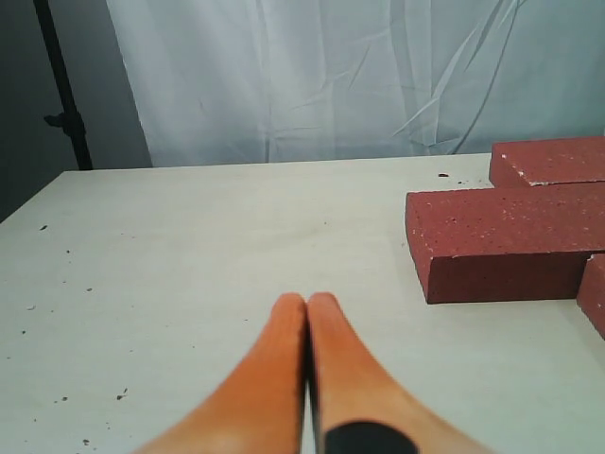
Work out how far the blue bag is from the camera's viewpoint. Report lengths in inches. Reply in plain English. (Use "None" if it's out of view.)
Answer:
None
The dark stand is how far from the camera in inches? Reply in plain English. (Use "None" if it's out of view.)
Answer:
The dark stand sits about 27.7 inches away.
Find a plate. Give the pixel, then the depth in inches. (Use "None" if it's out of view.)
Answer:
None
